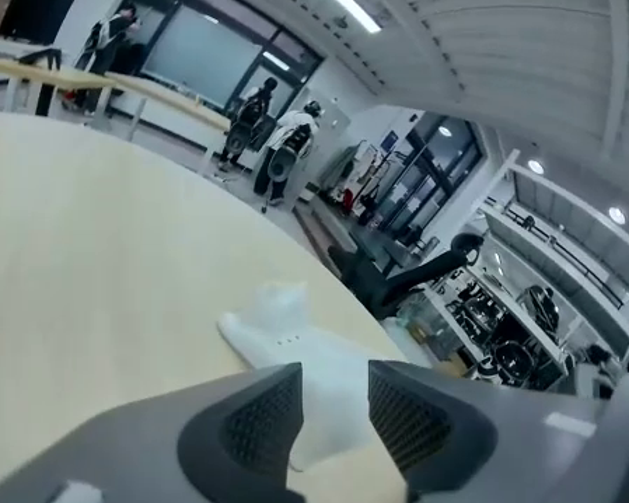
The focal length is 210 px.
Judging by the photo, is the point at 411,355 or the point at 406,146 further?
the point at 406,146

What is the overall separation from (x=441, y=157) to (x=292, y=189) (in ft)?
15.929

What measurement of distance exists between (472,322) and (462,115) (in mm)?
2937

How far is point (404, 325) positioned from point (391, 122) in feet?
14.407

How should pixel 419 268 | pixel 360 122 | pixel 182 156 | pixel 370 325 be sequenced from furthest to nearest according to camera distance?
pixel 360 122
pixel 182 156
pixel 419 268
pixel 370 325

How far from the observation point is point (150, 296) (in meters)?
0.173

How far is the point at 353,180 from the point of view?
14.370ft

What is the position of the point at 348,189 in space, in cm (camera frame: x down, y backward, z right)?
(-134.4, -447.3, 70.9)

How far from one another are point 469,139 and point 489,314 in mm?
6997

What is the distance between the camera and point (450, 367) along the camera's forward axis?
3.688 ft

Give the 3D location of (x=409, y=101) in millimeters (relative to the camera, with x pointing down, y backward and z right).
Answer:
(-2725, -3151, 1624)

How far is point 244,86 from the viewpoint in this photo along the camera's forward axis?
315.7 centimetres

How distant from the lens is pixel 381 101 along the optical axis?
3745 millimetres

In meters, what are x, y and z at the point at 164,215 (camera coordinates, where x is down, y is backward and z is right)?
(-0.054, -0.274, -0.214)

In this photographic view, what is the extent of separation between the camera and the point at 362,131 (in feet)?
13.542

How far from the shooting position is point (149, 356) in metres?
0.132

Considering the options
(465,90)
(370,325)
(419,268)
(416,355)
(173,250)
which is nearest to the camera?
(173,250)

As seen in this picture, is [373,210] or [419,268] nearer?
[419,268]

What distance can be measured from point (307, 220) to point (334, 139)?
68.38 inches

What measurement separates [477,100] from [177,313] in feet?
11.764

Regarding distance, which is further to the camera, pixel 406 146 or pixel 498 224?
pixel 406 146

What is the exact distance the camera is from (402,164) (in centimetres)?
527.6

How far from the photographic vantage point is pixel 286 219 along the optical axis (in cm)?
304.0
